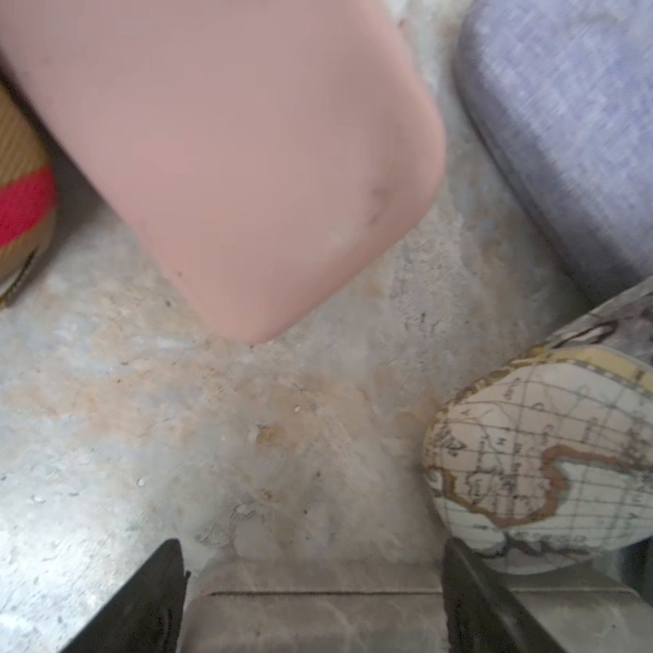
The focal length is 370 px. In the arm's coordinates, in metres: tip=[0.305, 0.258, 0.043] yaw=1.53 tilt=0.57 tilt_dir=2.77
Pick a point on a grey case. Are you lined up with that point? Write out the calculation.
Grey case: at (311, 616)
Spot straight below the gripper: (292, 513)
Error right in the picture: about 0.000 m
Error up in the picture: about -0.013 m
Picture right, in the arm's axes = (cos(yaw), sin(yaw)) = (cos(1.53), sin(1.53)) = (0.041, 0.999)
Picture up, in the arm's axes = (-sin(yaw), cos(yaw)) = (-0.999, 0.041)
Move = error right * picture right + error up * picture up = 0.000 * (0.041, 0.999) + (-0.013) * (-0.999, 0.041) = (0.013, -0.001) m
Target = tip + move = (0.305, 0.258) + (0.013, -0.001) = (0.318, 0.257) m
Length of the move = sqrt(0.013^2 + (-0.001)^2) = 0.013 m
Lined up (within 0.02 m)? 0.013 < 0.02, so yes
